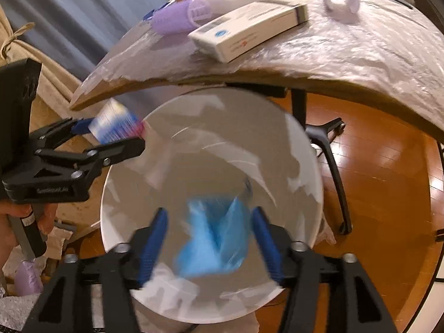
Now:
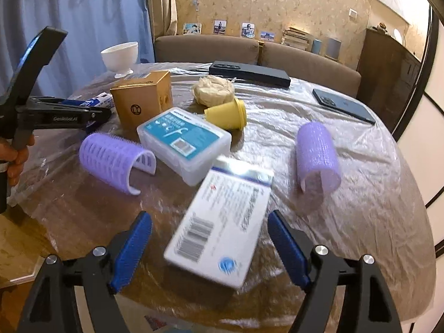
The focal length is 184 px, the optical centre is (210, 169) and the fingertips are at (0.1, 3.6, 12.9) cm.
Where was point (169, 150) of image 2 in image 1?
out of view
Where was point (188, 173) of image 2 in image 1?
[232, 3]
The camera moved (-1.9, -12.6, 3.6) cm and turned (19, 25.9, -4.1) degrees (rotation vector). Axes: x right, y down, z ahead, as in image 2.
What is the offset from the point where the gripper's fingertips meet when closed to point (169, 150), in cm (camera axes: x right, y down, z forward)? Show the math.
Match in image 1: out of view, so can't triangulate
Estimated depth ≈ 14.9 cm
Right of the camera ≈ -3.5 cm
Down from the camera ≈ -1.5 cm
From the fingertips = (right, down, depth) - fingertips = (-3.5, -1.5, 14.9) - (0.1, 3.6, 12.9) = (-3.6, -5.1, 2.0) cm
Between the fingers? no
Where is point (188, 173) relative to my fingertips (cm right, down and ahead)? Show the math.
Match in image 1: (232, 3)
Lens distortion: too large to triangulate
Estimated depth ≈ 14.7 cm
Right of the camera = (x - centre x) * depth / focal length = (188 - 210) * 14.7 / 184 = -1.8 cm
Down from the camera = (y - centre y) * depth / focal length = (173 - 169) * 14.7 / 184 = 0.3 cm
From the fingertips = (right, down, depth) - fingertips = (-1.8, 0.3, 14.7) - (0.1, 3.6, 12.9) = (-1.9, -3.3, 1.8) cm
Between the fingers? no
